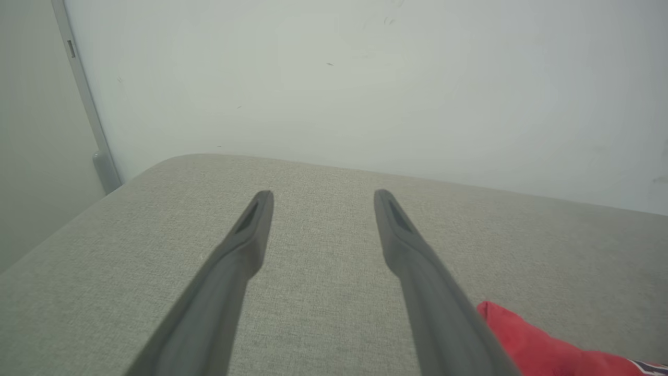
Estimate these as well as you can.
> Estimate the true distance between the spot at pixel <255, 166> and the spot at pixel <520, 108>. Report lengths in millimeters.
Looks like 573 mm.
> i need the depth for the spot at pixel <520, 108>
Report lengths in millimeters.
It's 548 mm away.
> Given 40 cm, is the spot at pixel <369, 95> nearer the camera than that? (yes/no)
No
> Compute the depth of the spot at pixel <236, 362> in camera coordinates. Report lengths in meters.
Around 0.186 m.
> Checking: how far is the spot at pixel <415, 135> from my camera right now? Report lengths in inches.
It's 23.9 in away.
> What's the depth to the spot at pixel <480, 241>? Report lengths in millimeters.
324 mm.
